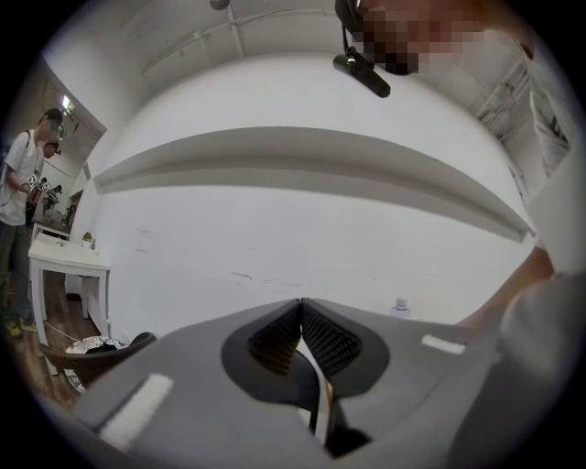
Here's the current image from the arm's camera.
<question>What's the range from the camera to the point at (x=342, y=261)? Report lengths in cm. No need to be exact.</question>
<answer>45 cm.</answer>
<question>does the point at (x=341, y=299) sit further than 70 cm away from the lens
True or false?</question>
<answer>False.</answer>
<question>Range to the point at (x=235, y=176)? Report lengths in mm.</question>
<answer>547 mm.</answer>
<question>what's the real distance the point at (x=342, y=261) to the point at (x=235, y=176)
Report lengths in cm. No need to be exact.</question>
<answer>55 cm.</answer>
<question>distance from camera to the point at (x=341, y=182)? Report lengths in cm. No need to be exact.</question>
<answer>52 cm.</answer>
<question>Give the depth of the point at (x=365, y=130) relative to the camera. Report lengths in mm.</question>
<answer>383 mm.</answer>
